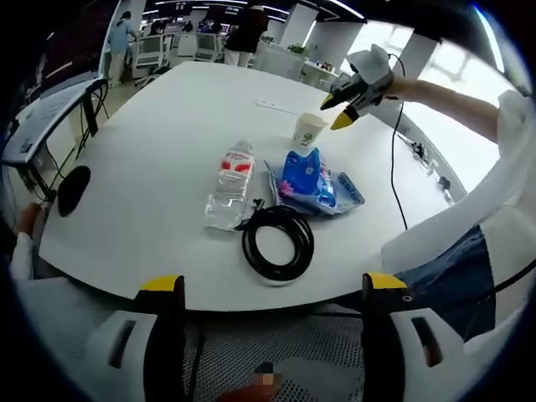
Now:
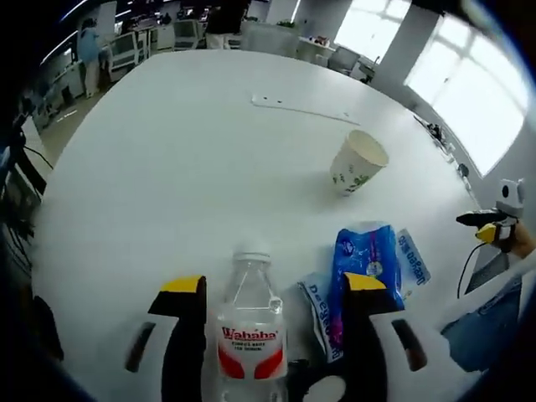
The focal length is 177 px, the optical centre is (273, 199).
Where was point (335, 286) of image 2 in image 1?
[284, 170]
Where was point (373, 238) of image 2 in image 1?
[309, 157]
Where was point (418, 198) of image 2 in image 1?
[368, 171]
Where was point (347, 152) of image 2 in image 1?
[299, 120]
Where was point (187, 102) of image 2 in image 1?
[216, 96]
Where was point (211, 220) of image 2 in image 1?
[227, 141]
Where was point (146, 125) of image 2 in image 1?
[192, 102]
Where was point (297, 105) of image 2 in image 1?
[284, 108]
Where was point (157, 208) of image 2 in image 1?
[199, 133]
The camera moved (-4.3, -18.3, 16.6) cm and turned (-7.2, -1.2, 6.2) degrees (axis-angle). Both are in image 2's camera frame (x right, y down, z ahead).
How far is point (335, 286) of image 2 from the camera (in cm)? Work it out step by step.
Match in image 1: (284, 170)
Lens distortion: too large to triangulate
Estimated depth ≈ 15.3 cm
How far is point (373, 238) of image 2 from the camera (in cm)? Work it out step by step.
Match in image 1: (309, 157)
Lens distortion: too large to triangulate
Estimated depth ≈ 17.3 cm
